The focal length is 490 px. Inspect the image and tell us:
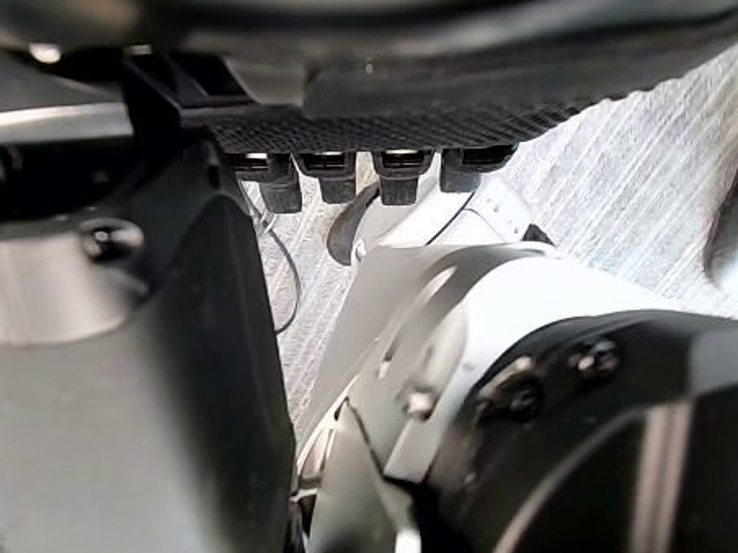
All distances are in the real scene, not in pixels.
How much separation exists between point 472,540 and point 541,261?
76 mm

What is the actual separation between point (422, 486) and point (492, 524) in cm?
2.0

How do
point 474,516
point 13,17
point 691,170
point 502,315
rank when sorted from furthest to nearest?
point 691,170
point 502,315
point 474,516
point 13,17

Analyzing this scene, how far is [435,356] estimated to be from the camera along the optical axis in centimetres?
10.5

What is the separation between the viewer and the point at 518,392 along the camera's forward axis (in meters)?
0.083

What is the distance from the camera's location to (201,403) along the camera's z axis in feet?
0.163

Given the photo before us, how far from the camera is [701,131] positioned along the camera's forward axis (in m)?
0.540

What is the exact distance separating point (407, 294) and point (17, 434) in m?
0.122

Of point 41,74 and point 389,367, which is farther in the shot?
point 389,367

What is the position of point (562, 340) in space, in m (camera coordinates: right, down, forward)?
(0.034, 0.011, 0.088)

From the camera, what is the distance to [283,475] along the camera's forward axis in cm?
6.9

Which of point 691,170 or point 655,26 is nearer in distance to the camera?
point 655,26

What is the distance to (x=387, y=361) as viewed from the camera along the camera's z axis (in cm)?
12.6

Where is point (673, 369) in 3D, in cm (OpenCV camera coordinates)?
(4.0, 1.2, 6.5)

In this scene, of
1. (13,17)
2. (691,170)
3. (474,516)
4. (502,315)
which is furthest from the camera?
(691,170)

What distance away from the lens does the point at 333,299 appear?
0.648 metres

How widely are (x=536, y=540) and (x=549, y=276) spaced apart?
6.9 centimetres

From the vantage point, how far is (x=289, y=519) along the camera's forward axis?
73 millimetres

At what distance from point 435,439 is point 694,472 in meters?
0.045

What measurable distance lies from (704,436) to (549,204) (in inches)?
21.98

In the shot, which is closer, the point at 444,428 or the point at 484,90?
the point at 484,90

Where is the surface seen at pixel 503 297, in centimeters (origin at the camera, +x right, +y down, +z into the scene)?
(3.0, 0.5, 11.2)

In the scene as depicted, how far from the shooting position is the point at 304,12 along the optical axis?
4.4 centimetres
